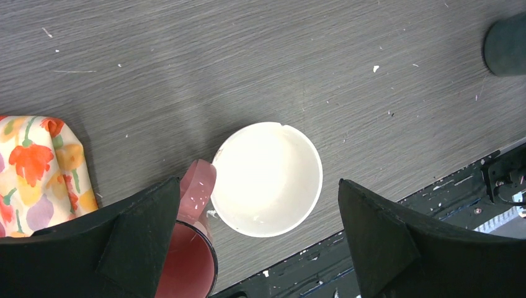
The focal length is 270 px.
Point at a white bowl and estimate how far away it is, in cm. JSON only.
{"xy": [267, 161], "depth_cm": 31.7}
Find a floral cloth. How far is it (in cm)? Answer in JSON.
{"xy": [46, 192], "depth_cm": 22.9}
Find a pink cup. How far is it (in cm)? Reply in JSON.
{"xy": [188, 275], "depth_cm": 23.4}
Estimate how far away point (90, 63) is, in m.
0.266
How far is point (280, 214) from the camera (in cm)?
29.3
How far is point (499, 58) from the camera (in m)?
0.376
